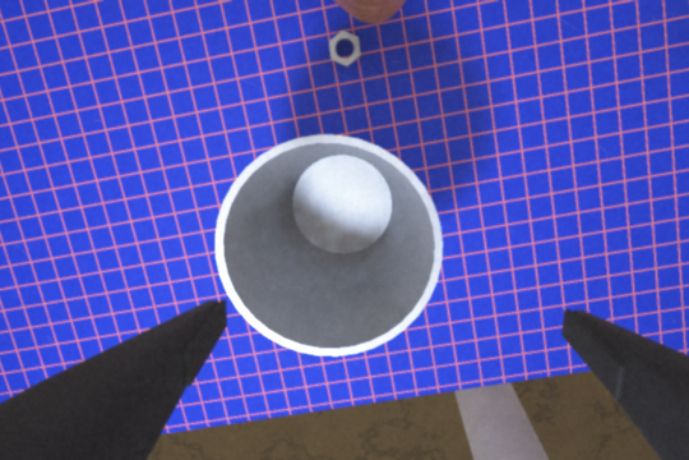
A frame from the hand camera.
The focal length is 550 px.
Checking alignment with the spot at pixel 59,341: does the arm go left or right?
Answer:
Left.
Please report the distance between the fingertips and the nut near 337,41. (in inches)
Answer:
7.6 in.
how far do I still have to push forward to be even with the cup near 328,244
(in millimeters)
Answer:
173 mm.
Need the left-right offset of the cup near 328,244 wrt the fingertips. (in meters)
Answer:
0.029 m left.
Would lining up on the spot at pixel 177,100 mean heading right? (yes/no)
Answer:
No.
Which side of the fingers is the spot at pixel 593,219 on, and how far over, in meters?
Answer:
0.126 m right.
